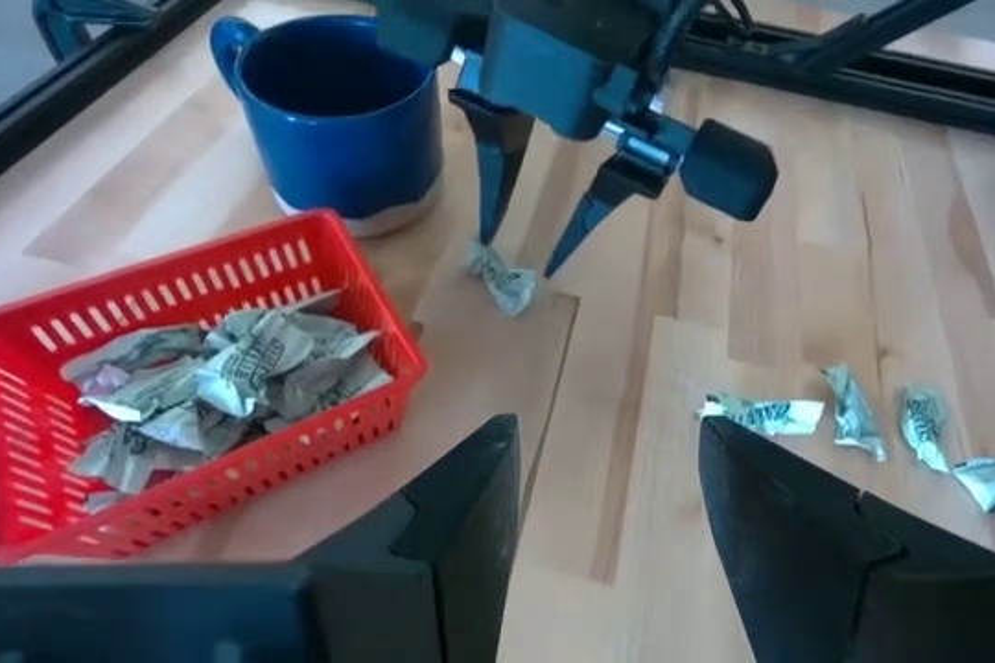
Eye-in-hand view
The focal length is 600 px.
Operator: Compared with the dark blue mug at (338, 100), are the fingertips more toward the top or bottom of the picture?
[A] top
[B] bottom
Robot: B
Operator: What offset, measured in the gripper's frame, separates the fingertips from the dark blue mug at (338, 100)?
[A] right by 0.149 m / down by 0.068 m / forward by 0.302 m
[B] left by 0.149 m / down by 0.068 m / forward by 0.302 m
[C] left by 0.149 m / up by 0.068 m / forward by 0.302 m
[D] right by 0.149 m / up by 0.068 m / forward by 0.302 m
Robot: C
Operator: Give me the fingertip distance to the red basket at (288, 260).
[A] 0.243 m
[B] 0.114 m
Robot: A
